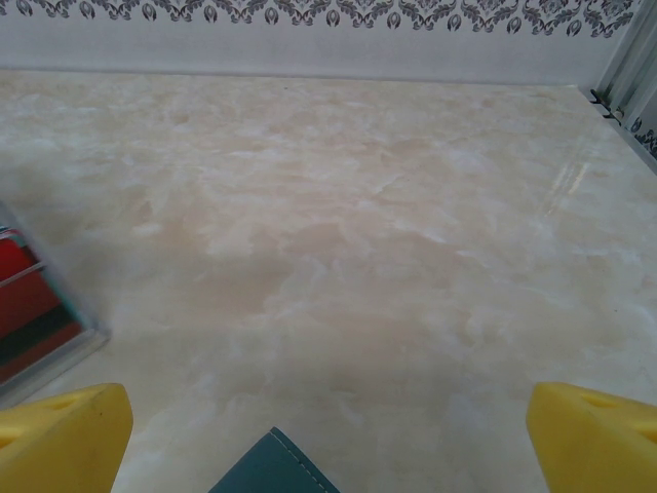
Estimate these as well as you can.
**Of the two, the surface at <441, 264> and the surface at <433, 166>, which one is farther back?**
the surface at <433, 166>

**Of the two, the surface at <131, 269> and the credit cards near <26, 298>, which one is farther back?**
the surface at <131, 269>

**Of the two, the surface at <77, 201> and the surface at <499, 122>, which one is farther back?**
the surface at <499, 122>

**Of the two, the surface at <131, 447> and the surface at <524, 231>, which one is farther back?**
the surface at <524, 231>

**Estimate the distance that separates the surface at <131, 447> and the credit cards near <26, 298>.**
8.0 cm

**So how far is the surface at <524, 231> from the surface at <441, 264>?**
6.6 cm

**how far between the surface at <499, 122> and the surface at <433, 166>**
9.8 cm

